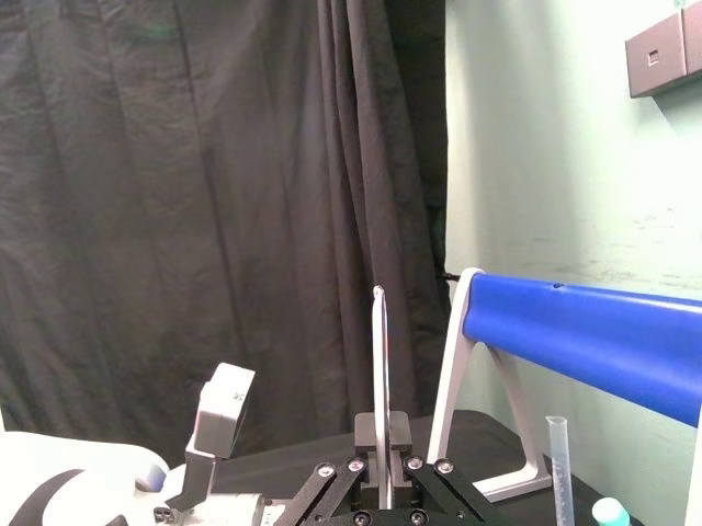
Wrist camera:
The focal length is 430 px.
Query: Compute the norm of the vector from the spot at pixel x=589, y=152 to the spot at pixel x=120, y=307. Give it in inches.
Result: 46
Query: Can you tell how far the spot at pixel x=149, y=424 is from the camera, in inches?
Result: 46
Query: What's the camera depth reading for the spot at pixel x=167, y=167, in inches?
Result: 44
